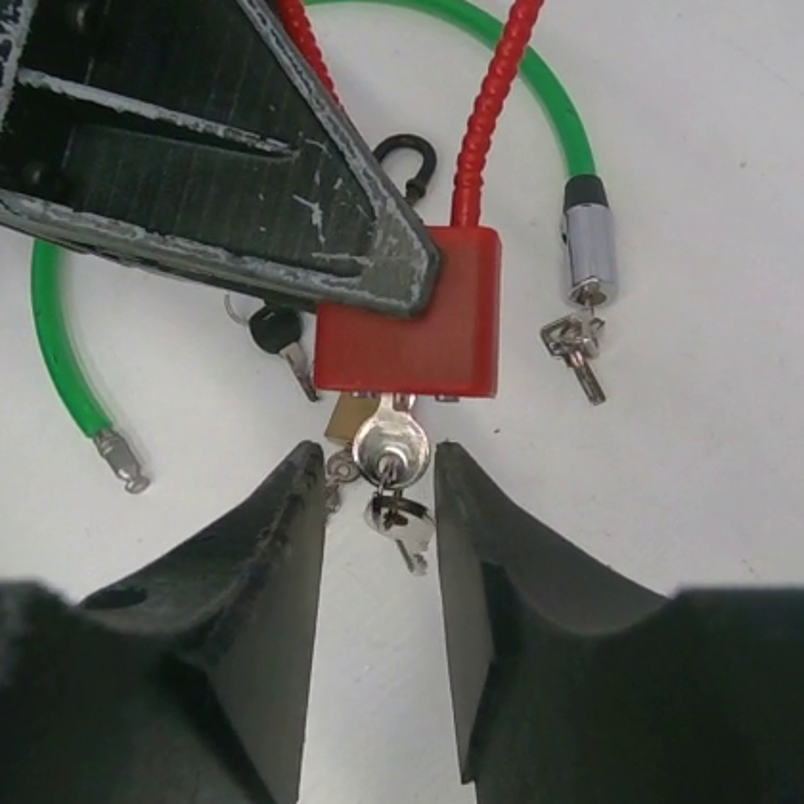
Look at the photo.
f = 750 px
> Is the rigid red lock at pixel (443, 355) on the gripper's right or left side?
right
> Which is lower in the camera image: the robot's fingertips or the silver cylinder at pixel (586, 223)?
the robot's fingertips
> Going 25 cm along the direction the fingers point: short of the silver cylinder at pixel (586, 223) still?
no
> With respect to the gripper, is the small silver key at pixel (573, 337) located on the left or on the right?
right
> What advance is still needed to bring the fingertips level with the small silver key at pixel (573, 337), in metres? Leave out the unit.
0.126
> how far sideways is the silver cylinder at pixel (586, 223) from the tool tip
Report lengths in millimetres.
85 to the right
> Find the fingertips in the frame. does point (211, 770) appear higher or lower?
lower
